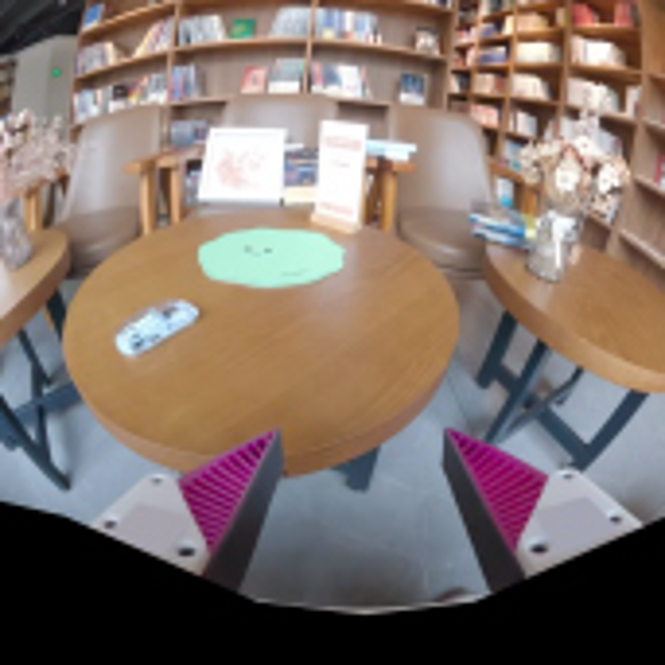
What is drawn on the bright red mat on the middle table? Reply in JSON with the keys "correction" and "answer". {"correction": "The mat is light green, not bright red.", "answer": "a simple face"}
Say the depth of pixel (138, 390). The picture puts pixel (138, 390) at a depth of 30.8 centimeters.
Is it the round green mouse mat seen at (270, 258) or the small white mouse seen at (157, 328) that's closer to the camera? Measured from the camera, the closer of the round green mouse mat seen at (270, 258) and the small white mouse seen at (157, 328) is the small white mouse.
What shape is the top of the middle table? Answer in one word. Round
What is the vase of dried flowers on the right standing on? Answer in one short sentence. It is standing on a wooden table.
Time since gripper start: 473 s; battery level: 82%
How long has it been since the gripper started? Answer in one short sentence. It has been 473 s since the gripper started.
